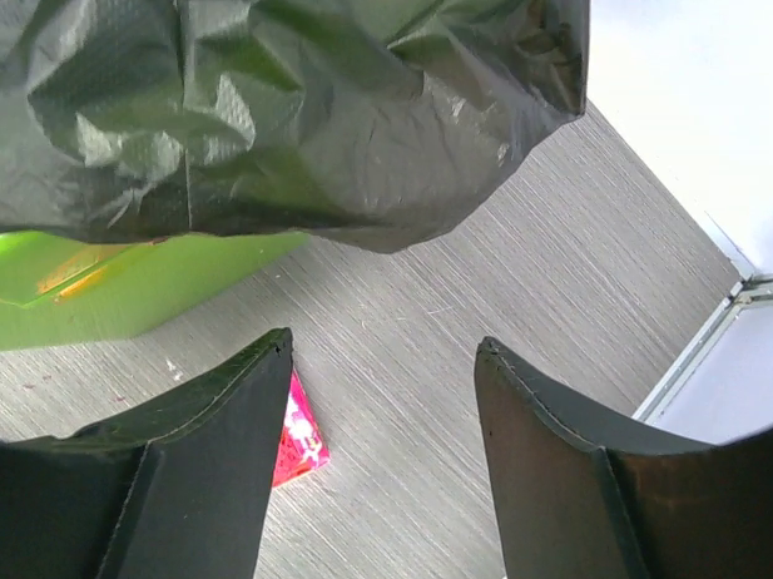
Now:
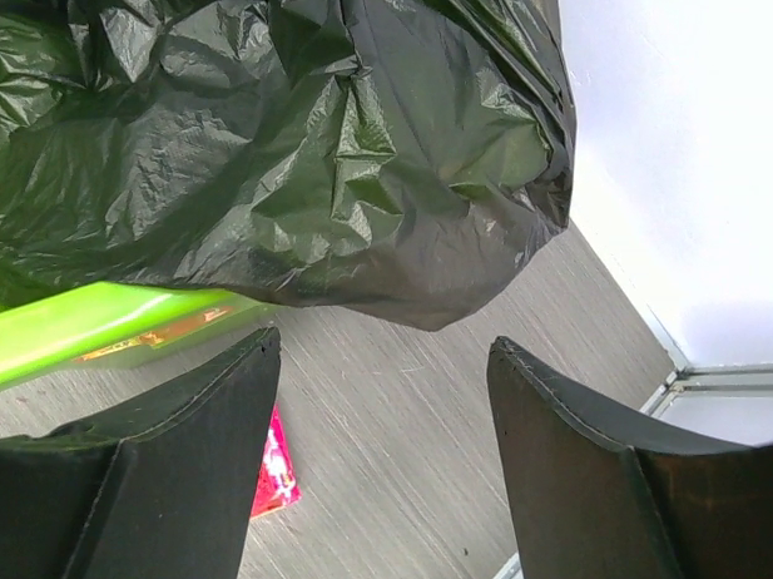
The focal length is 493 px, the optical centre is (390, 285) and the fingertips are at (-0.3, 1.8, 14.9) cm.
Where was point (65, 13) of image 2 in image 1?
out of view
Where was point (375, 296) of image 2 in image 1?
[280, 223]
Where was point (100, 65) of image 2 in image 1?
out of view
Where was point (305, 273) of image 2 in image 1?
[149, 198]
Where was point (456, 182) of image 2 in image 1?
[400, 40]
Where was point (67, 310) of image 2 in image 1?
out of view
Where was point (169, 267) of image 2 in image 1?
out of view
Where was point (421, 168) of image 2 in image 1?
[328, 11]
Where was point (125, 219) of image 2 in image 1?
out of view
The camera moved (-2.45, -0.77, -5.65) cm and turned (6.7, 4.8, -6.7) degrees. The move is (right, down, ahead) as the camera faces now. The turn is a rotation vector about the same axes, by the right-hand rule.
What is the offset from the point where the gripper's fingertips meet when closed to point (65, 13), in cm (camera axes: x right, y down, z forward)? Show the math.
Same point in image 1: out of view, so can't triangulate
Estimated depth ≈ 23.0 cm
Right of the camera ≈ -15.4 cm
Down from the camera ≈ -12.9 cm
Offset = (right, down, depth) − fingertips = (-15.4, -12.9, 23.0) − (-0.3, 1.8, 14.9) = (-15.1, -14.7, 8.1) cm
Is that point where the fingertips would close? no
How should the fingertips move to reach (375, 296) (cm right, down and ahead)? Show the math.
Same point in image 1: (280, 223)
Lens distortion: small
With the camera's turn undone = (280, 223) rotated by (-6.7, -4.8, 6.7) degrees = (242, 265)
Disparity in x = 242 − 375 = -133 px
Pixels from centre = 242 − 390 = -148 px
Depth = (focal length × move right − pixels from centre × move ahead) / disparity = (493 × (-2.45) − (-148) × (-5.65)) / (-133) = (-1207.85 − 836.2) / (-133) = -2044.05 / (-133) = 15.4 cm
Right of the camera = (x − centre x) × depth / focal length = (375 − 390) × 15.4 / 493 = -0.5 cm
Down from the camera = (y − centre y) × depth / focal length = (296 − 285) × 15.4 / 493 = 0.3 cm
Offset = (right, down, depth) − fingertips = (-0.5, 0.3, 15.4) − (-0.3, 1.8, 14.9) = (-0.2, -1.5, 0.5) cm
Is that point where the fingertips would close? maybe
